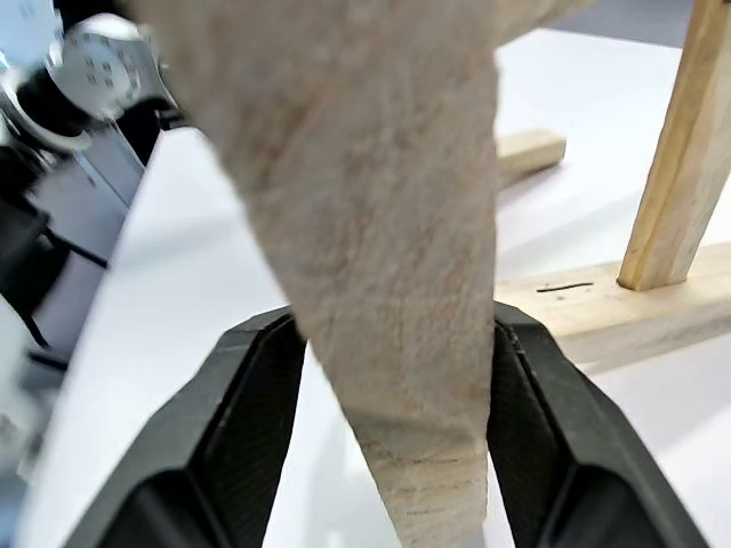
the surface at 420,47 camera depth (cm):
6.0
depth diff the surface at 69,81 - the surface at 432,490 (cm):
17.9
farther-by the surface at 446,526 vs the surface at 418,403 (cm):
3.0
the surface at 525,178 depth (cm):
28.5
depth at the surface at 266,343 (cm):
6.6
